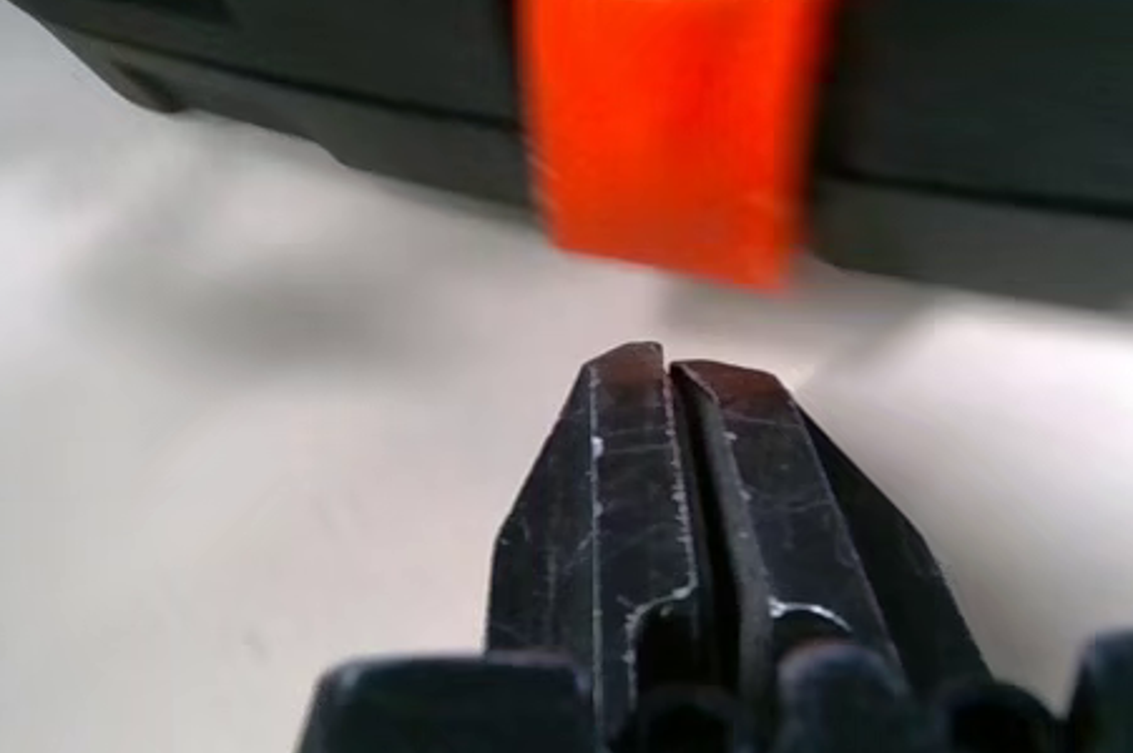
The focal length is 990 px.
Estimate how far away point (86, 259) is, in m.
0.16
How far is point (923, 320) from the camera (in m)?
0.12
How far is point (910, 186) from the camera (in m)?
0.11
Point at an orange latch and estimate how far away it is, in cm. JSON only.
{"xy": [672, 89], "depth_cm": 9.9}
